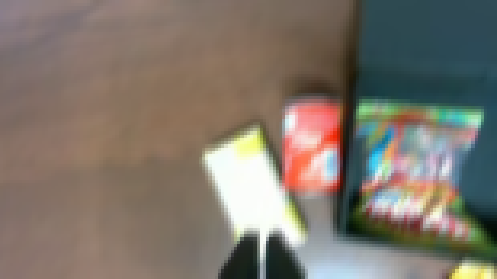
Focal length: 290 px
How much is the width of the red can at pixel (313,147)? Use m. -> Approximately 0.064m
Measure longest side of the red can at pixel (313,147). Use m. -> Approximately 0.101m
